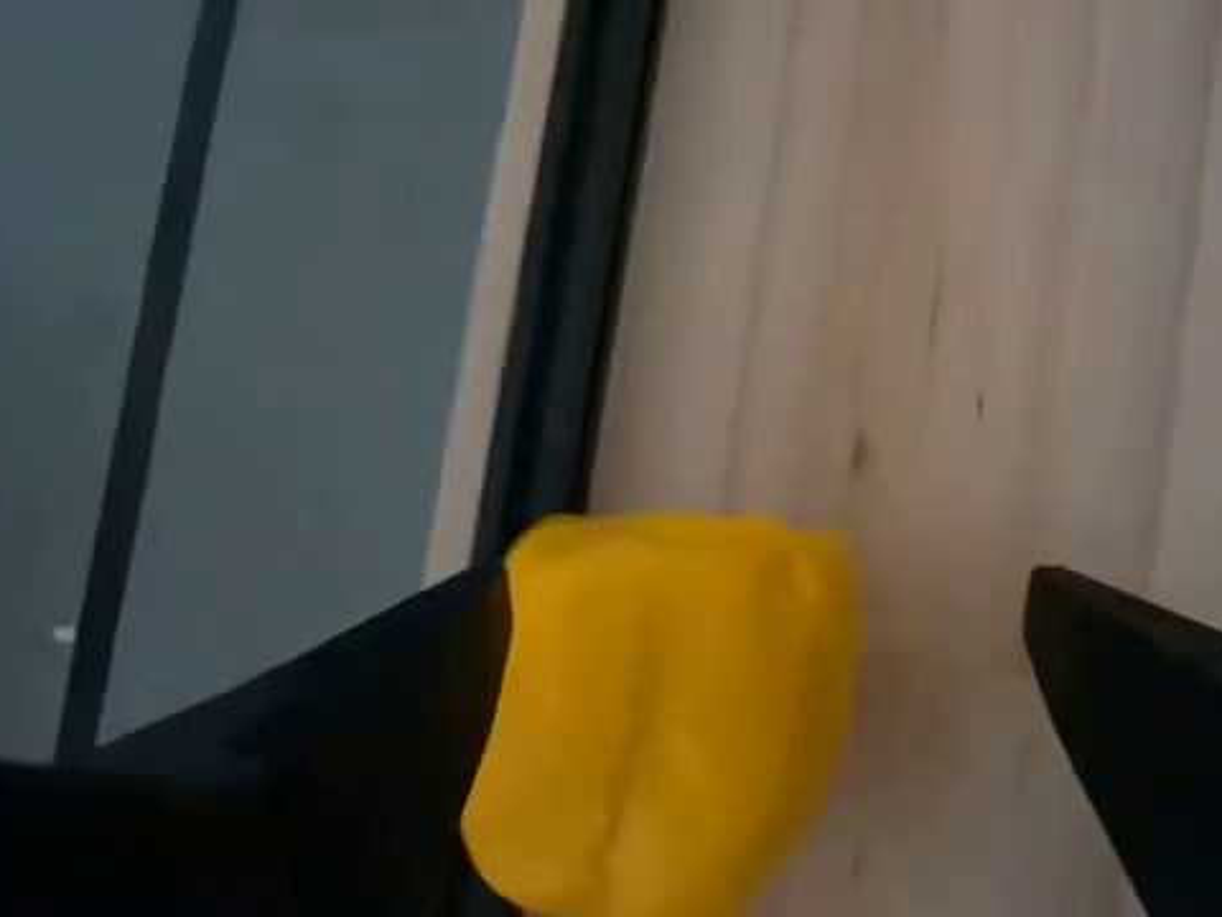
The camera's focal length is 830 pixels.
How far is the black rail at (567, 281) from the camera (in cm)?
20.5
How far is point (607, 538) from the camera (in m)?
0.14
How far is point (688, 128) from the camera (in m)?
0.21
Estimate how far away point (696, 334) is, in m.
0.20
